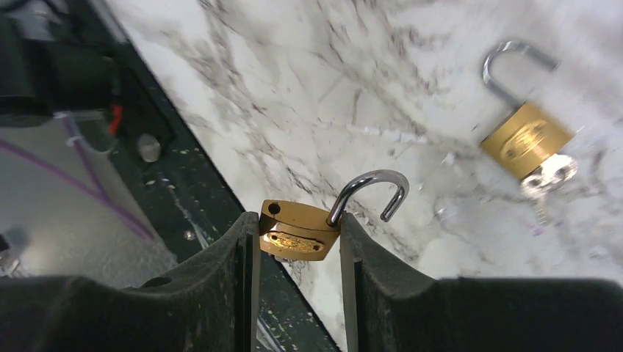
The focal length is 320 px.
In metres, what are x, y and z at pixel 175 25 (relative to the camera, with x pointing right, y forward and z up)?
(-0.123, 0.282, 0.136)

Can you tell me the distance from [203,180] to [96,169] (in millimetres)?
171

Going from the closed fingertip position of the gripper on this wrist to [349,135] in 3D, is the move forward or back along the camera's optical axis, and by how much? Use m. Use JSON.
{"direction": "forward", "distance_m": 0.090}

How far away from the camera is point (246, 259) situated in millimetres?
102

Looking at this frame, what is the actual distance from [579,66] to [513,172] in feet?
0.214

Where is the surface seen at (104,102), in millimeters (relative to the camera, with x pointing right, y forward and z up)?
(-207, 313, 75)

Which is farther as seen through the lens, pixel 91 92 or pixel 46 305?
pixel 91 92

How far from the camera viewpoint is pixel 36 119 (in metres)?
0.263

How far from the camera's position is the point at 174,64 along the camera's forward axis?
294 mm

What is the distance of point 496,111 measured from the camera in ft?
0.637

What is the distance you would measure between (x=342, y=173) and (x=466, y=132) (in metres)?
0.092

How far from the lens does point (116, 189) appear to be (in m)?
0.380

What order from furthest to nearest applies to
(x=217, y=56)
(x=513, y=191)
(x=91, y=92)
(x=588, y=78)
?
1. (x=91, y=92)
2. (x=217, y=56)
3. (x=513, y=191)
4. (x=588, y=78)

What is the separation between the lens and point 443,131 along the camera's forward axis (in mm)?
210

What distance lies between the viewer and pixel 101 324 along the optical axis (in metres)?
0.040

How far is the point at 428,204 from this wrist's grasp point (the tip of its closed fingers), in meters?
0.117

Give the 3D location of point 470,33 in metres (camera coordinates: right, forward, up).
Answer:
(0.094, 0.189, 0.087)

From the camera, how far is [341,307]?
28.4 cm

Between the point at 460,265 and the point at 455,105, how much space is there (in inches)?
4.46

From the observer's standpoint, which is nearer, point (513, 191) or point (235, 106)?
point (513, 191)

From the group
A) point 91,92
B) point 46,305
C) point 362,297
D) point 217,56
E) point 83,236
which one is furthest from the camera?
point 83,236

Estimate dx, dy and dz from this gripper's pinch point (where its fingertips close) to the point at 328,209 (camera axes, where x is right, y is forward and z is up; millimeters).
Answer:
(17, 114, -7)

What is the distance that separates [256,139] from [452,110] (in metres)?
0.156

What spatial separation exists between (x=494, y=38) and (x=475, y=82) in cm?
2.6

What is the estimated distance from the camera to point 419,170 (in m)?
0.223

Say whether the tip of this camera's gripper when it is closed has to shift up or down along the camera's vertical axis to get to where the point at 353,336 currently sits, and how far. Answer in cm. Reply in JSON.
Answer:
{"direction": "down", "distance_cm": 2.5}

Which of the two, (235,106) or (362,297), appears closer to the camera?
(362,297)
